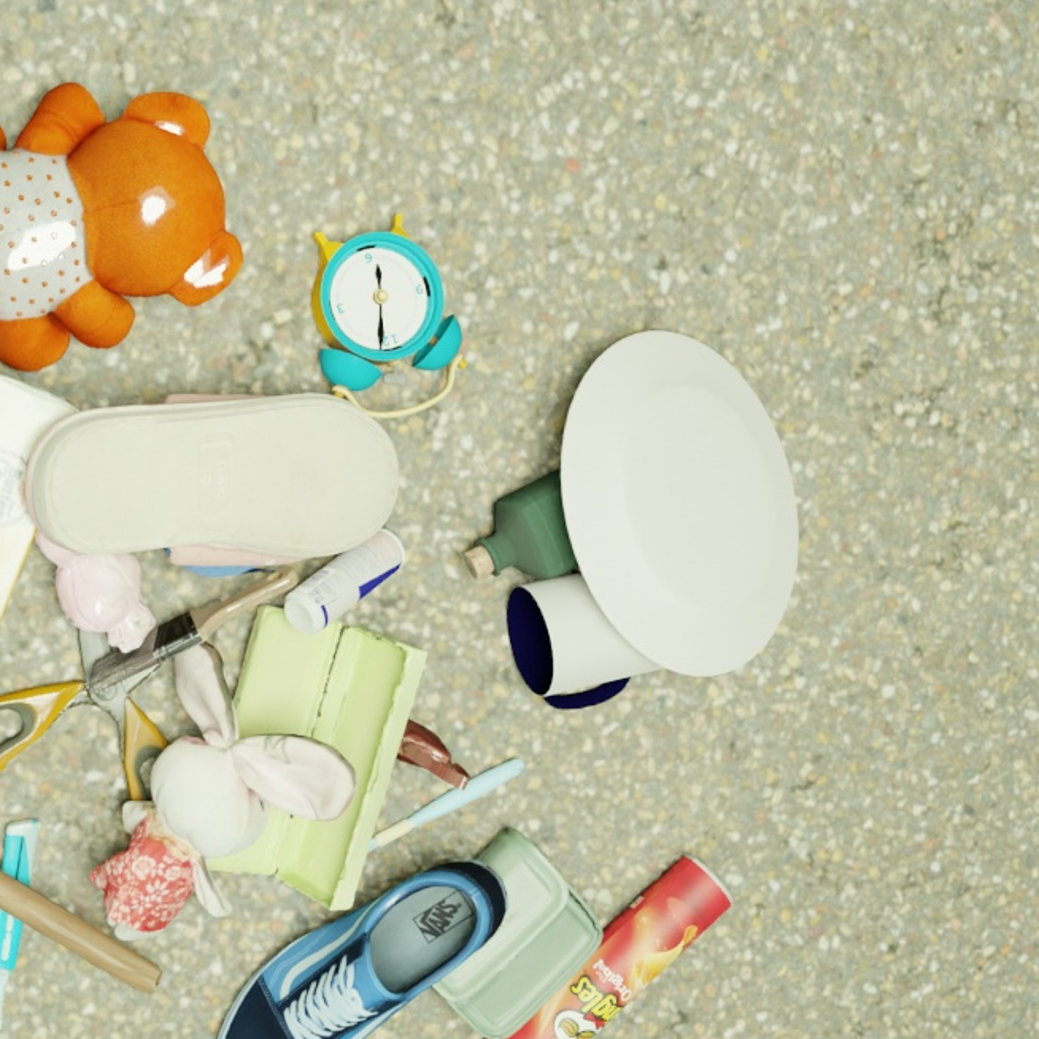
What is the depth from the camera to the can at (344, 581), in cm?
96.6
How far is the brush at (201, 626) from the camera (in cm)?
93.7
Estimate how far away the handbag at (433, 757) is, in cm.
97.6
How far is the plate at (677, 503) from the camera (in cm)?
100.5
